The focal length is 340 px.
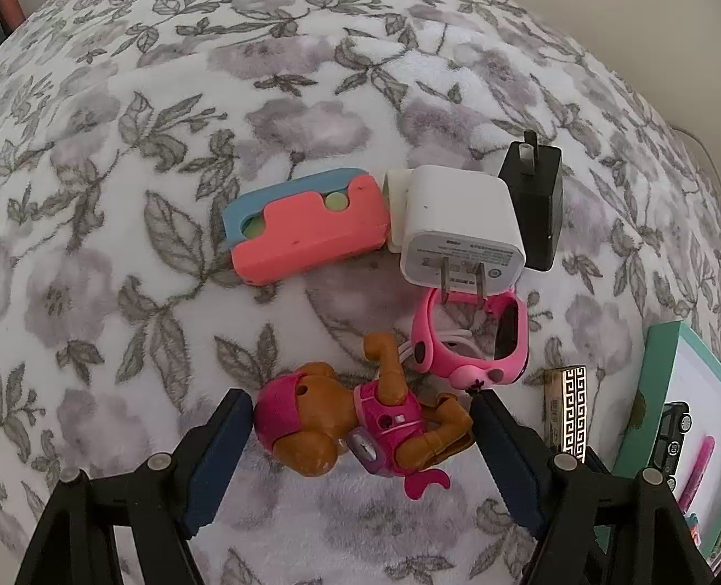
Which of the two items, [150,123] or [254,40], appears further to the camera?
[254,40]

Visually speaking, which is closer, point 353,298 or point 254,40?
point 353,298

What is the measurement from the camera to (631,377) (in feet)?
0.56

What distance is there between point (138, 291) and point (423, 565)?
0.20 metres

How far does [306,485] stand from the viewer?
13.3 cm

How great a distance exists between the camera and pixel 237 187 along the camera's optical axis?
0.519 feet

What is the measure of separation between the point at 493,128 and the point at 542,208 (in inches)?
3.38

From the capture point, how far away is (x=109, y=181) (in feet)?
0.48

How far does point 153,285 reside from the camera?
14.1 centimetres

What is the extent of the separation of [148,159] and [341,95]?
12.0 centimetres

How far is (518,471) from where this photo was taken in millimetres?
68

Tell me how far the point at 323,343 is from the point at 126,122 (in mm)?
186

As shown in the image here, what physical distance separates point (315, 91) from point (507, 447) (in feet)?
0.67

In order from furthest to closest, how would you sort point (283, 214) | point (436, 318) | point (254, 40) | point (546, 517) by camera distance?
point (254, 40)
point (436, 318)
point (283, 214)
point (546, 517)

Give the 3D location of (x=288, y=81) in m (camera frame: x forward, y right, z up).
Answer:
(0.177, -0.045, 0.132)

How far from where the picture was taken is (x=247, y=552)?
120 millimetres

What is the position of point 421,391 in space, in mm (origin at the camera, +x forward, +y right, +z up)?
(149, 28, -45)

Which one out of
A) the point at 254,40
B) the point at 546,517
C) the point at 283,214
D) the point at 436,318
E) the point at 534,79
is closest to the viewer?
the point at 546,517

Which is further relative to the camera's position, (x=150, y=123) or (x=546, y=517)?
(x=150, y=123)

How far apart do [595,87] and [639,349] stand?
256mm

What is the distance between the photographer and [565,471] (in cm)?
6.1

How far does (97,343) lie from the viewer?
0.427 ft

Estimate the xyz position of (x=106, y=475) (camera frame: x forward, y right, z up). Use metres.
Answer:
(0.116, -0.130, -0.092)
